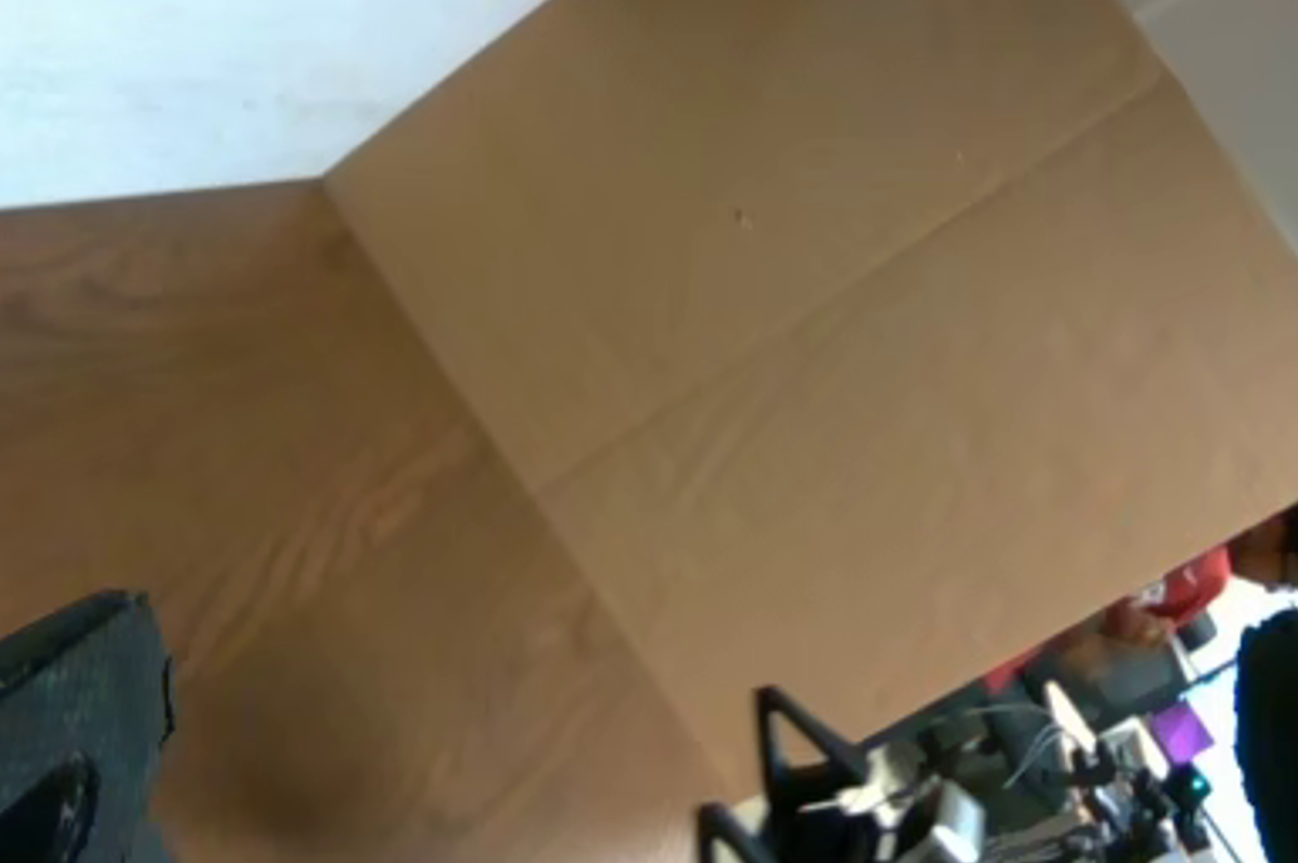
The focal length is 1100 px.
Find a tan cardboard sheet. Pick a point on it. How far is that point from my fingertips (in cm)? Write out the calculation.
Where the fingertips would meet: at (697, 659), depth ≈ 9.5 cm
Tan cardboard sheet: at (861, 301), depth ≈ 109.5 cm
Ahead = object depth - fingertip depth = 109.5 - 9.5 = 100.0 cm
Right of the fingertips ≈ 15.4 cm
Down from the fingertips ≈ -0.4 cm
Total distance = √(ahead² + right² + down²) = √(100.0² + 15.4² + (-0.4)²) = 101.2 cm
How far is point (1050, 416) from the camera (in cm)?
107.6
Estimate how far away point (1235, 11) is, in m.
3.291
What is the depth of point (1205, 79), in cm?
333.7
